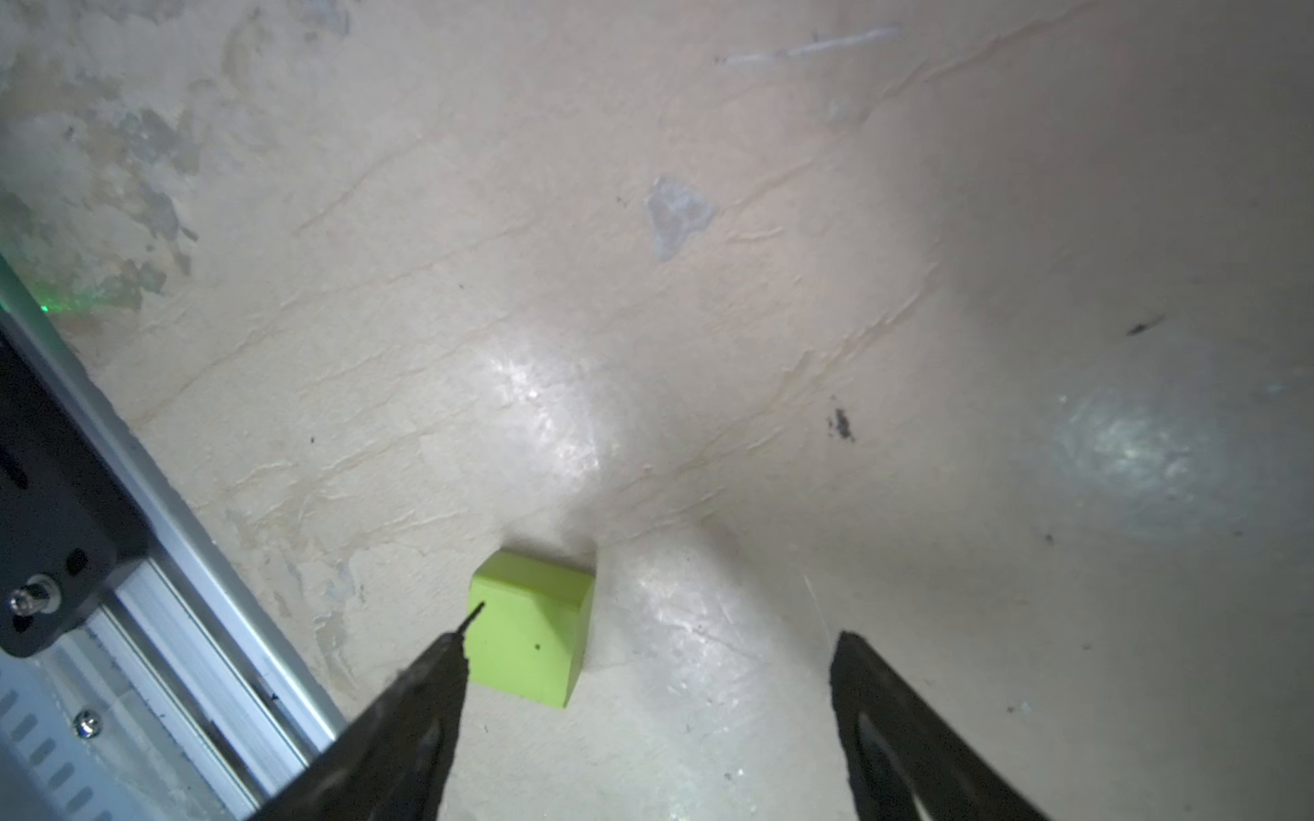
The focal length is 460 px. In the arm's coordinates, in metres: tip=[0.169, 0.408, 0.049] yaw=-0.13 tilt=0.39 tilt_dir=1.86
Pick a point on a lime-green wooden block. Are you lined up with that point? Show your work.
Lime-green wooden block: pixel (527, 637)
Going straight down, the gripper lands at: (665, 583)
Error right in the image ≈ -0.034 m
Error up in the image ≈ -0.009 m
Image right, in the arm's axes = (cos(yaw), sin(yaw)) = (cos(-0.13), sin(-0.13)) = (0.992, -0.130)
Image up, in the arm's axes = (-sin(yaw), cos(yaw)) = (0.130, 0.992)
Move = error right × image right + error up × image up = -0.034 × (0.992, -0.130) + (-0.009) × (0.130, 0.992) = (-0.035, -0.005) m
Target = tip + move = (0.169, 0.408) + (-0.035, -0.005) = (0.134, 0.403) m
Length of the move = √((-0.035)² + (-0.005)²) = 0.035 m
Lined up (within 0.02 m)? 0.035 ≥ 0.02, so no
